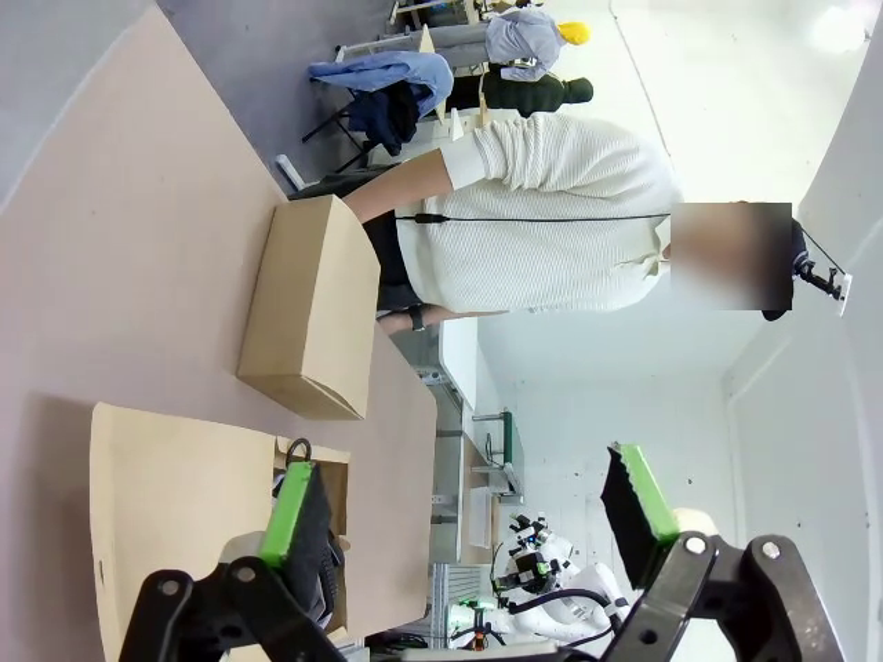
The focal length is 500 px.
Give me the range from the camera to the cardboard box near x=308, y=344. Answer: roughly 0.525 m
